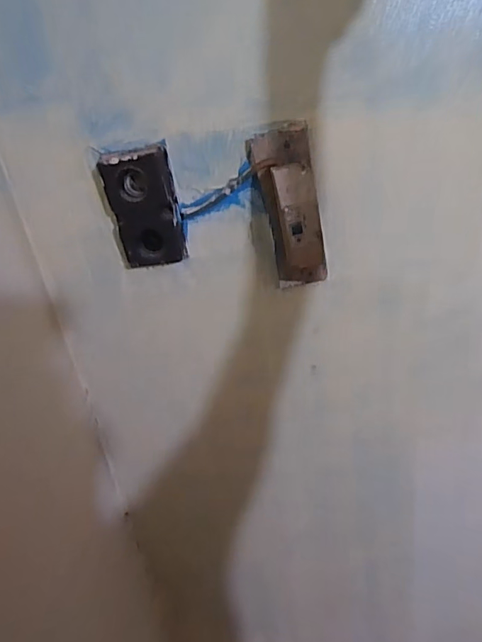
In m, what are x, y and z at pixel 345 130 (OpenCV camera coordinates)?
(0.122, -0.222, 0.518)

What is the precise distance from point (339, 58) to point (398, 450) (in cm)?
56.5

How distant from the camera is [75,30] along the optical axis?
0.482 metres

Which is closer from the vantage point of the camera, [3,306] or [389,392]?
[3,306]

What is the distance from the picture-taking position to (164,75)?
1.635 feet

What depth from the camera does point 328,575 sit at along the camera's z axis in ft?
2.840

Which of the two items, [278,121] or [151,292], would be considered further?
[151,292]

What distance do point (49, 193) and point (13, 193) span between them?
0.047 meters

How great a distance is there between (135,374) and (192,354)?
98 millimetres

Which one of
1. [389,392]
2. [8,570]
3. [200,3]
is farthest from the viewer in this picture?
[389,392]

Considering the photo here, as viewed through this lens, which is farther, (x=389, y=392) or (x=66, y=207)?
(x=389, y=392)

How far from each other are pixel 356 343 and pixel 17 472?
18.69 inches

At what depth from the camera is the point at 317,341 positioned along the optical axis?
64.2 centimetres

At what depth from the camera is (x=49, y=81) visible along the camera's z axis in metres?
0.505

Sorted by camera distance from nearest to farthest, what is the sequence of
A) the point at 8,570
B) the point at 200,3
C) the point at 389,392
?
the point at 200,3 → the point at 8,570 → the point at 389,392

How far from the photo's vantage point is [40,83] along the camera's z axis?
50.5 centimetres

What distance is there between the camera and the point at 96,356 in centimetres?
66.7

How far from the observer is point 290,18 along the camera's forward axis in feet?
1.539

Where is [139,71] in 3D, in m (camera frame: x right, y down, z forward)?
(-0.113, -0.279, 0.498)

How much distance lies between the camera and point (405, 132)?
0.519m

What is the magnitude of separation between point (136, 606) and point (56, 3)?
919 millimetres

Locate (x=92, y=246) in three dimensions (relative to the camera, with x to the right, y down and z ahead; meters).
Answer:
(-0.198, -0.100, 0.593)

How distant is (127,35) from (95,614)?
79.4cm
